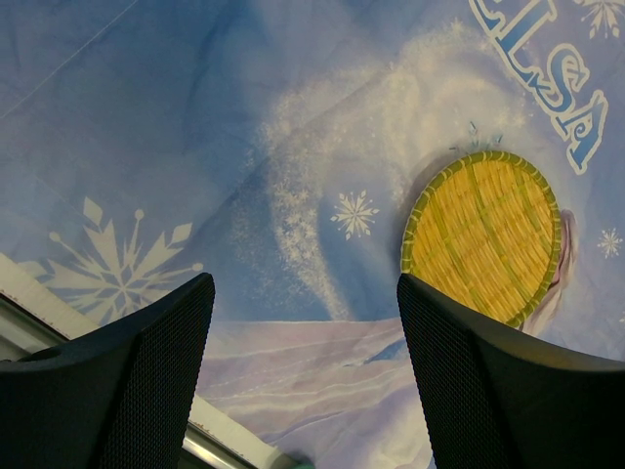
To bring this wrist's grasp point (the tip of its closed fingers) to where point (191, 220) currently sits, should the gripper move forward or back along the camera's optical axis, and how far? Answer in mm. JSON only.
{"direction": "forward", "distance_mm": 130}

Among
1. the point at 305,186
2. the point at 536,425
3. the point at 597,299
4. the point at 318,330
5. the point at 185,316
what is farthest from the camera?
the point at 597,299

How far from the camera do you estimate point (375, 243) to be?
33.0cm

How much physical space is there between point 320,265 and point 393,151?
11.3 centimetres

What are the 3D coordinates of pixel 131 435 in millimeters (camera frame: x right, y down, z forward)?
(-39, 43, 81)

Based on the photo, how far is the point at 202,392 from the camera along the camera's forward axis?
302mm

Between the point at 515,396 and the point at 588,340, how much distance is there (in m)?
0.463

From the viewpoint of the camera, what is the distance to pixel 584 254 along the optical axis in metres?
0.412

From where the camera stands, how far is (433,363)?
112 millimetres

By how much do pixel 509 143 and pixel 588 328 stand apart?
0.781 ft

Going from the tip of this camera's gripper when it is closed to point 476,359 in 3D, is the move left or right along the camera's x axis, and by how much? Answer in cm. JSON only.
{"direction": "right", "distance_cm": 3.9}

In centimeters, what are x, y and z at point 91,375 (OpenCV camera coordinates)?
(-3.9, 2.4, 6.6)

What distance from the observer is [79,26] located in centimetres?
24.3

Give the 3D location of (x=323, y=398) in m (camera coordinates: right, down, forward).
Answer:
(0.009, 0.142, 0.335)

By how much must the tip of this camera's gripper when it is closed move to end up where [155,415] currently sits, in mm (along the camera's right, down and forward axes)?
(-36, 26, -55)

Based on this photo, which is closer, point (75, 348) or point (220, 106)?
point (75, 348)

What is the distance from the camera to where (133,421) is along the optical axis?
0.082 m

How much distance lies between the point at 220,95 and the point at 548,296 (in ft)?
1.237

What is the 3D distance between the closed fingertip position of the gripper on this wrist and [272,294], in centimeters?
16.3

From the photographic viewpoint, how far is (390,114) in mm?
318

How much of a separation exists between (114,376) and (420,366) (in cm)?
9.2

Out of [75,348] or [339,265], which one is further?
[339,265]

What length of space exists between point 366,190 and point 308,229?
0.196 ft

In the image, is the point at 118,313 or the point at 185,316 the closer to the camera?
the point at 185,316

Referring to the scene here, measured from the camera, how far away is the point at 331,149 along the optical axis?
305 millimetres

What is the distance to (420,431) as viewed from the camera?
375 millimetres

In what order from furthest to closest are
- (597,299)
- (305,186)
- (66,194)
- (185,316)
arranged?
(597,299) → (305,186) → (66,194) → (185,316)
